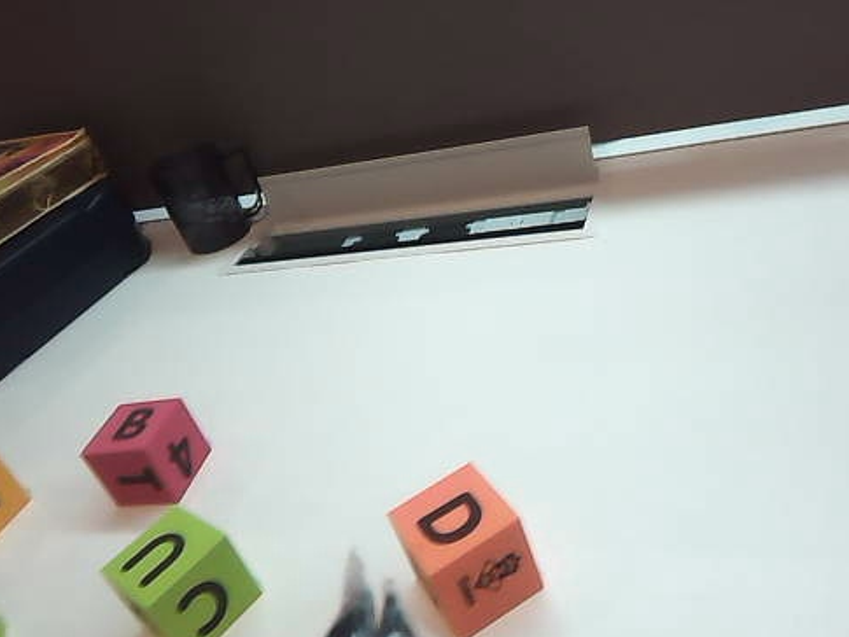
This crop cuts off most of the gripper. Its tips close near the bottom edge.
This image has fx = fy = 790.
Q1. Along the viewing direction, how far away is the orange block?
[A] 14 inches [B] 56 inches [C] 28 inches [D] 7 inches
A1. A

Q2. Looking down from my wrist, is the orange block off to my left?
[A] Yes [B] No
A2. B

